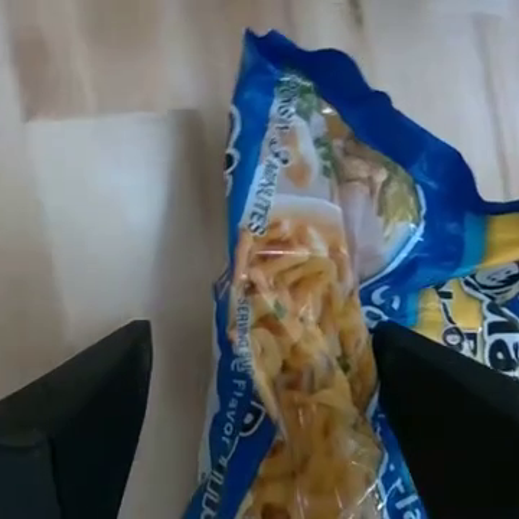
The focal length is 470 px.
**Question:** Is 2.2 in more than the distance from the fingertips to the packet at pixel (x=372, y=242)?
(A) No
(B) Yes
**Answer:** B

